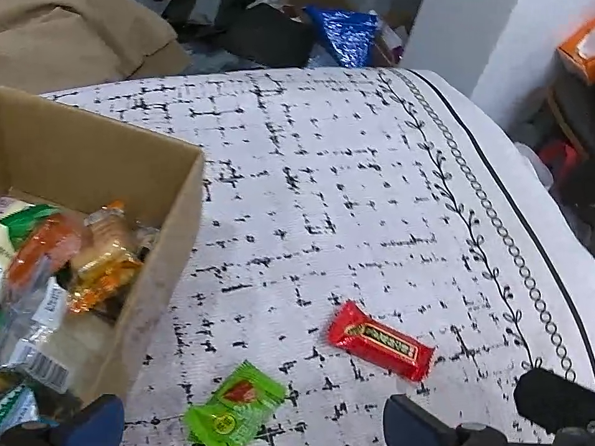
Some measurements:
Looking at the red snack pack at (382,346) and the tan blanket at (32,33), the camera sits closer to the red snack pack.
